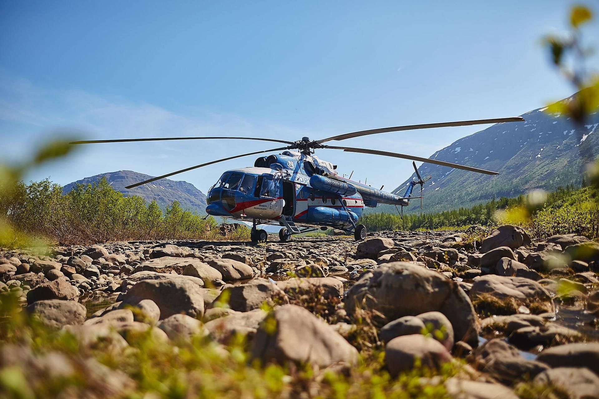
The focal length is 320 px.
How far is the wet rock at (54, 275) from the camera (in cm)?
628.9
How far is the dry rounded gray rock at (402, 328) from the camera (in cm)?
260.9
